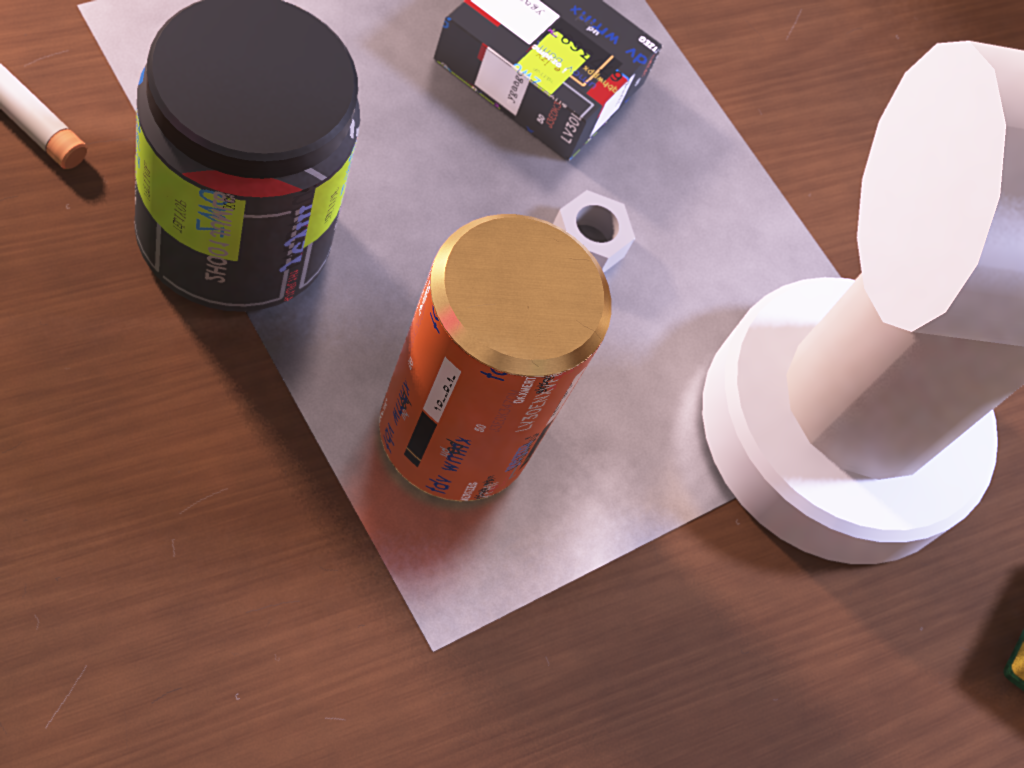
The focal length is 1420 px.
Question: Estimate the camera's range to the box @ (548,63).
Answer: 66.8 cm

Question: How far apart, point to point, are the jar @ (242,151) and point (897,499)?
Answer: 30.5 cm

Question: Need depth of the can @ (492,354) from the camera.
Answer: 48.5 cm

Question: Which is nearer to us in this shot, the nut @ (602,220) or the jar @ (242,151)?
Answer: the jar

Question: the depth at point (897,499)?
Answer: 60.0 cm

Question: How much further away from here is point (481,98) than point (859,406)?
Answer: 12.3 cm

Question: What's the camera depth reading for point (652,374)?
Answer: 64.1 cm

Question: How far does the camera sit from point (819,447)?
Answer: 60.0 cm

